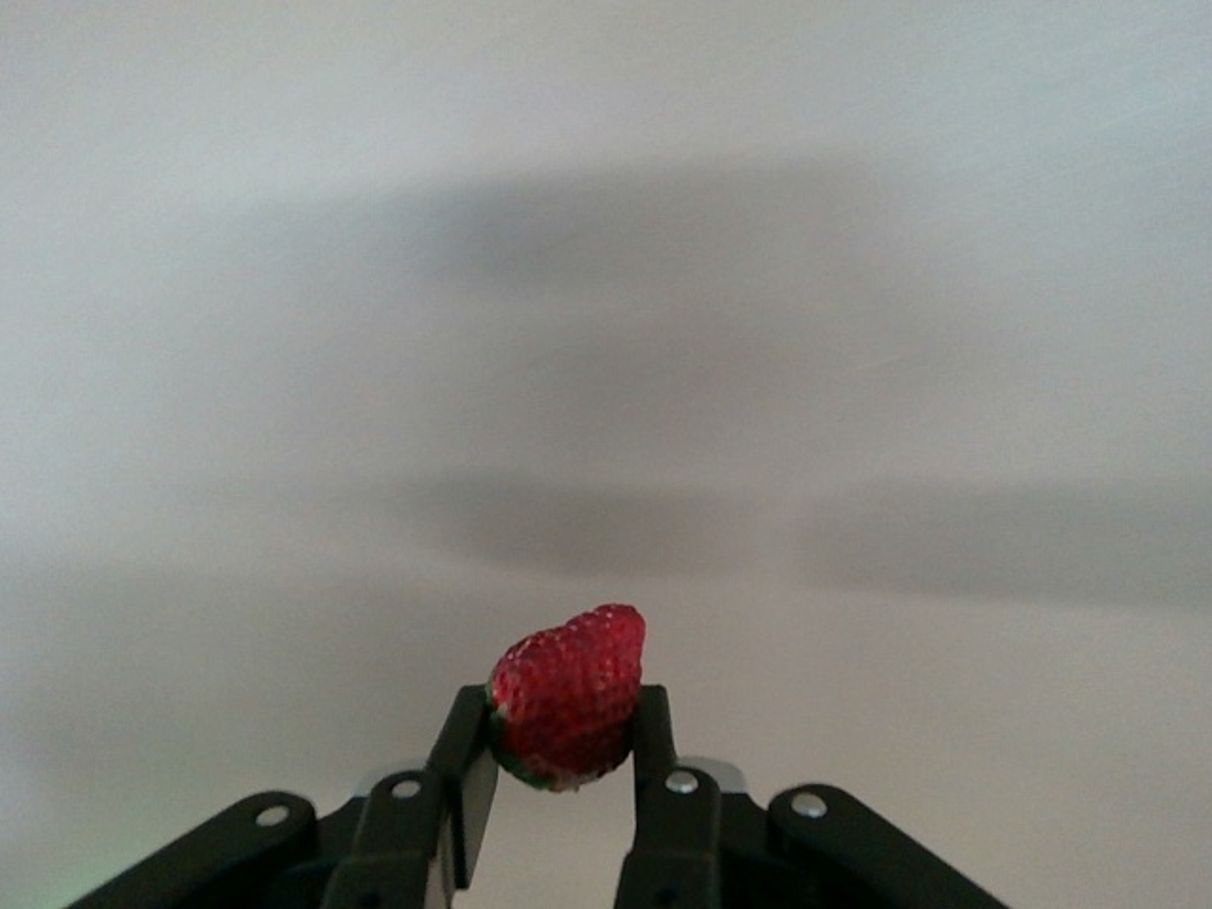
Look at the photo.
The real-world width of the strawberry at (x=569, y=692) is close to 0.030 m.
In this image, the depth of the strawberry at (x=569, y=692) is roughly 0.141 m.
